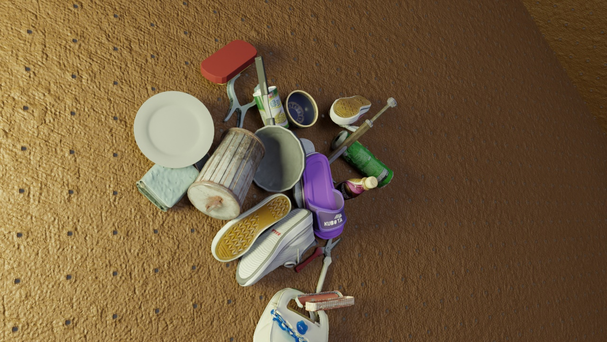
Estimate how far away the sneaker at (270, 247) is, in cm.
113.6
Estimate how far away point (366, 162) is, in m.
1.351
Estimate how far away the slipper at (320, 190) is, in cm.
118.7
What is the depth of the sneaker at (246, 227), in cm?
110.8
